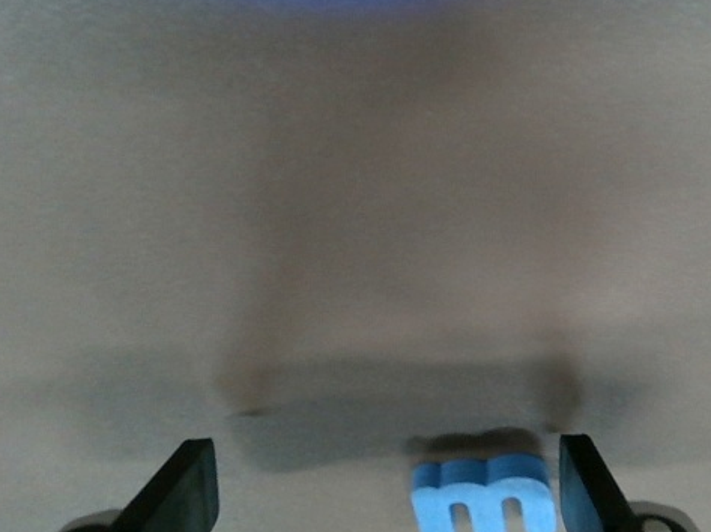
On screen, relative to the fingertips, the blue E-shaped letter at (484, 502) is lower.
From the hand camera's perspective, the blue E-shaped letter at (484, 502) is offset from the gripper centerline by 0.006 m down.
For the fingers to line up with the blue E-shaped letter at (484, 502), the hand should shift 0.025 m right.
